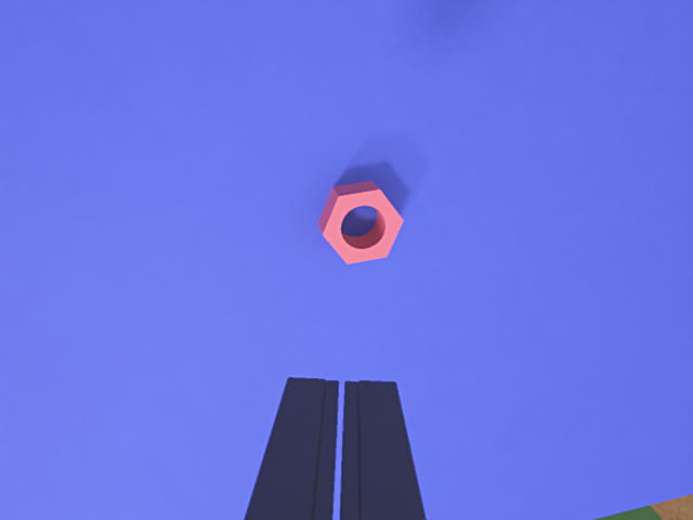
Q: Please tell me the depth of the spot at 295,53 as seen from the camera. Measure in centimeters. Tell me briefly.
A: Measured from the camera, the spot at 295,53 is 18.5 centimeters away.
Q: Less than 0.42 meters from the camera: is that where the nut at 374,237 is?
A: yes
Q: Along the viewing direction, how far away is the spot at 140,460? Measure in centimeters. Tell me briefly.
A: The distance between the lens and the spot at 140,460 is 23.3 centimeters.
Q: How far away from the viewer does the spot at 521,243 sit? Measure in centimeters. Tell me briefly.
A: The spot at 521,243 is at a depth of 22.7 centimeters.
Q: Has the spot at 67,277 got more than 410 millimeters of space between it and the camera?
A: no
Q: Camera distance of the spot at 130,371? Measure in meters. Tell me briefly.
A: In this image, the depth of the spot at 130,371 is roughly 0.217 meters.
